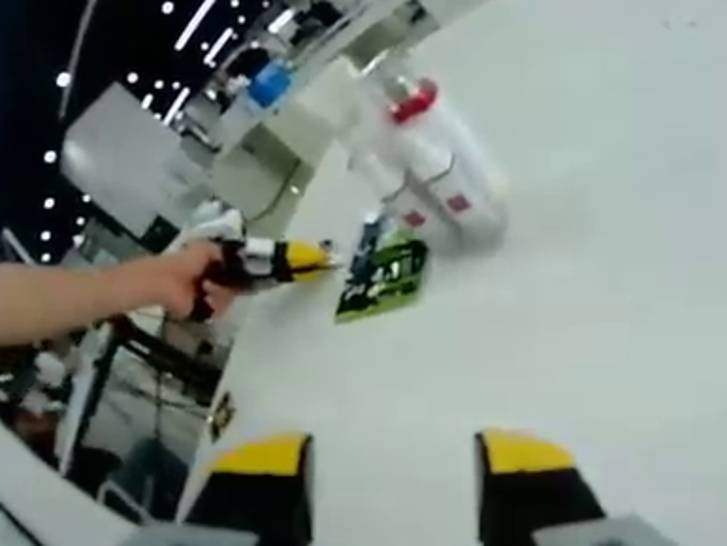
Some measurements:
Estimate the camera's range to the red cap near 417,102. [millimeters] Roughly 264 mm
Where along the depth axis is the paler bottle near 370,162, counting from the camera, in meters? Roughly 0.300 m
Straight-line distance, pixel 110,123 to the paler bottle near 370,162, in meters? Roughly 4.875 m
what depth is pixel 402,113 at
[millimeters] Roughly 272 mm
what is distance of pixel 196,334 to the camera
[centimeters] Roughly 205.6 cm
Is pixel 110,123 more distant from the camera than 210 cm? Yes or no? Yes
